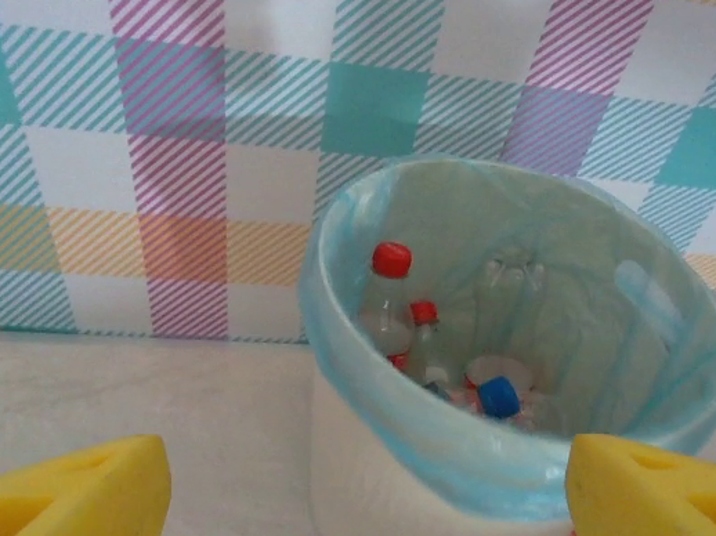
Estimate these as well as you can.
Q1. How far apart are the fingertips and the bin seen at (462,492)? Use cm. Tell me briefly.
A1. Around 19.5 cm to the bin seen at (462,492).

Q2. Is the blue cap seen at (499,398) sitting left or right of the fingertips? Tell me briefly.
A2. For the blue cap seen at (499,398), it's right.

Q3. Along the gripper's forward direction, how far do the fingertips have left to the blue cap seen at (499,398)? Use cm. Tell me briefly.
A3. 25.8 cm along the approach axis.

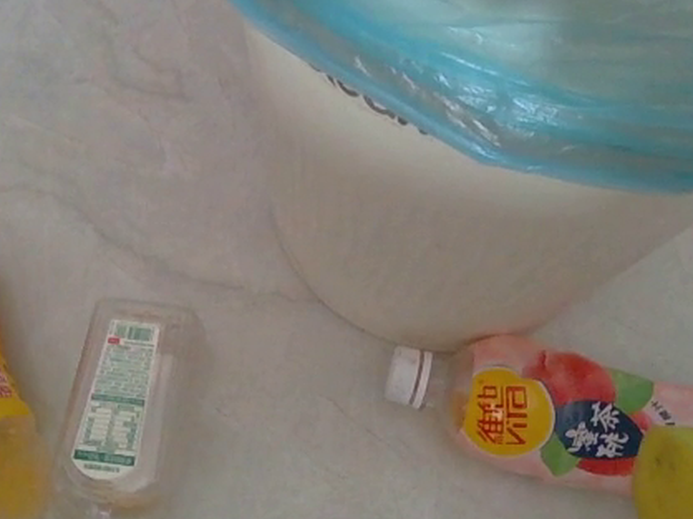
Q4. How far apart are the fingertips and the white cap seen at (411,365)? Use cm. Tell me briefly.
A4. Around 25.7 cm to the white cap seen at (411,365).

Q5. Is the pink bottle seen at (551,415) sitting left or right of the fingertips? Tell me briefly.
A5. For the pink bottle seen at (551,415), it's right.

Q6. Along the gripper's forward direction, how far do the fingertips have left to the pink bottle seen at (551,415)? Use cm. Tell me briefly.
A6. 17.3 cm along the approach axis.

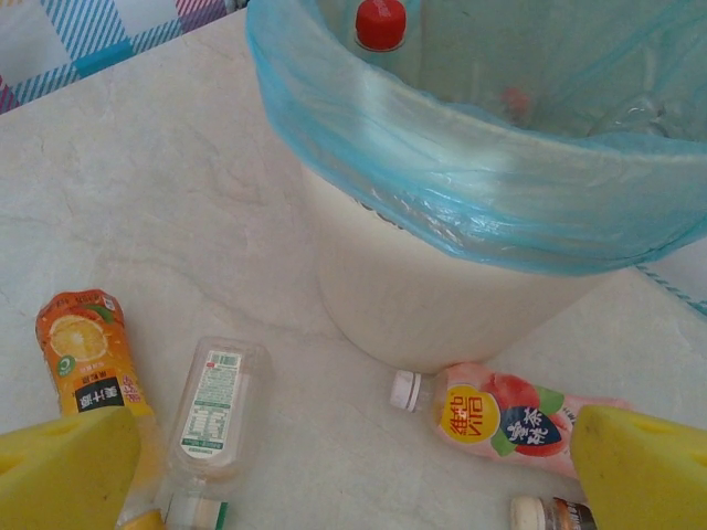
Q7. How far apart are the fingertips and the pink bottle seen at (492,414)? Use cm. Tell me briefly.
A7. Around 26.1 cm to the pink bottle seen at (492,414).

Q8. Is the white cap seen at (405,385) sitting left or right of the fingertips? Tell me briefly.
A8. For the white cap seen at (405,385), it's right.

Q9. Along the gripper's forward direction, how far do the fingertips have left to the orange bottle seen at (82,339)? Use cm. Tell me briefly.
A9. 20.7 cm along the approach axis.

